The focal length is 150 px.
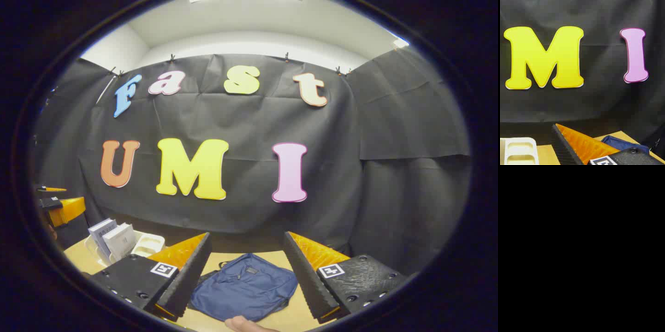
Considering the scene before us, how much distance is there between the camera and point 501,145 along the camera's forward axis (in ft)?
1.313

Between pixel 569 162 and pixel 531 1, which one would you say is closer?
pixel 569 162

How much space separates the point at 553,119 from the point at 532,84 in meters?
0.198

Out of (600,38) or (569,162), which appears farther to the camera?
(600,38)

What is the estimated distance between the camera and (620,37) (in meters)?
0.687

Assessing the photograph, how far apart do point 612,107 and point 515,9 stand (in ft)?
2.254

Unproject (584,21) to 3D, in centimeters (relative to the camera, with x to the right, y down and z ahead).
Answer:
(2.4, -29.3, 60.9)

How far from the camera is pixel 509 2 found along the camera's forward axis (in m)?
0.484

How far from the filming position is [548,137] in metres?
0.641

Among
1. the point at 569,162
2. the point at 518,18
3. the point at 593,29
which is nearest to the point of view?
the point at 569,162

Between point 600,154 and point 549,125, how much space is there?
0.573 m

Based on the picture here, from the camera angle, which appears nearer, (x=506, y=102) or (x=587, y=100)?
(x=506, y=102)

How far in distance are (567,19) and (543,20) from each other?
0.338 ft

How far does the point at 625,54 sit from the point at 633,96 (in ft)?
0.827

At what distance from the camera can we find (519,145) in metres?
0.417

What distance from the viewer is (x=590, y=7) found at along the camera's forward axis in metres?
0.610

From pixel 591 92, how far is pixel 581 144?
564mm

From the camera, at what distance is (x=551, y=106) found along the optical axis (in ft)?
2.017

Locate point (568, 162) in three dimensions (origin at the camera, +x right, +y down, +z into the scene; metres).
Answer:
(-0.003, 0.068, 0.099)

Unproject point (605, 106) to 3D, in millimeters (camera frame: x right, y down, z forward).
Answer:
(120, 131, 727)

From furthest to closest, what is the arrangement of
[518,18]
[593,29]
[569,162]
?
[593,29] → [518,18] → [569,162]

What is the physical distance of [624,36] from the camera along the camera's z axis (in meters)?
0.685

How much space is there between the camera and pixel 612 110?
0.751 metres
